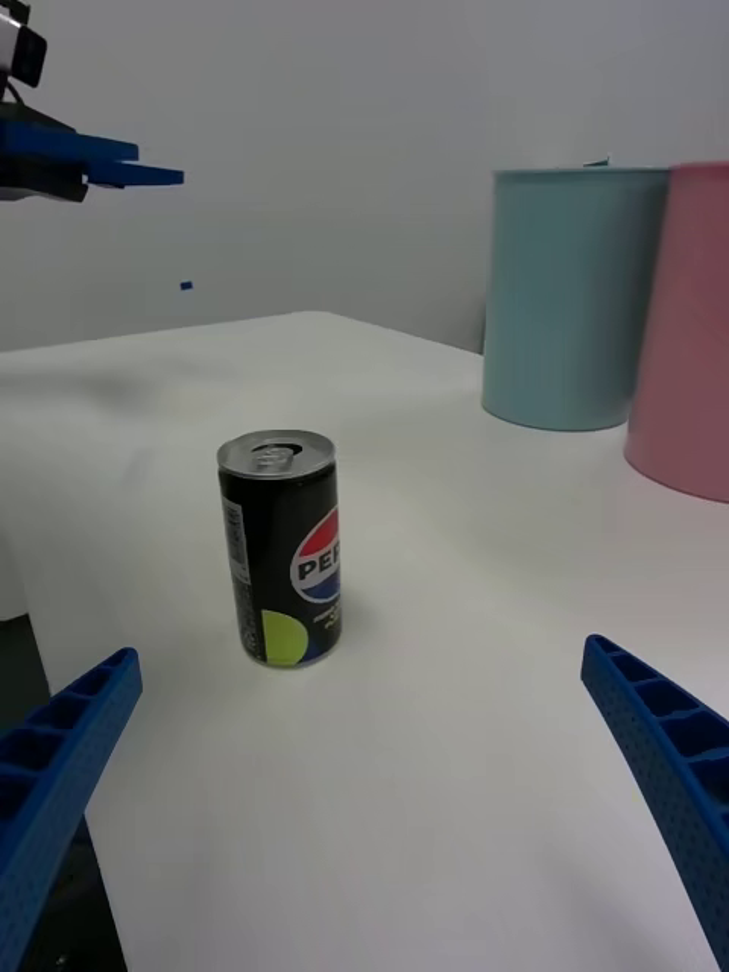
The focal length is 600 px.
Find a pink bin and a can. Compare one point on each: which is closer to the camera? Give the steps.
Pink bin: pixel (679, 419), depth ≈ 43.3 cm
Can: pixel (280, 504), depth ≈ 24.5 cm
Comparison: 24.5 < 43.3
Closer to the camera: can
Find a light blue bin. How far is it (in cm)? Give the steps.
Position in the image: (570, 275)
Opposite edges: (565, 428), (582, 169)
Size in the image = √((582 − 565)² + (428 − 169)²) = 260 px
Real size ≈ 21.6 cm
Distance from the camera = focal length × real size / size in the image = 600 × 21.6 / 260 = 49.8 cm
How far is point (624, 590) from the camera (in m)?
0.337
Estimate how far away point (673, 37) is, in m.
2.091
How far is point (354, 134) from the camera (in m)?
1.559
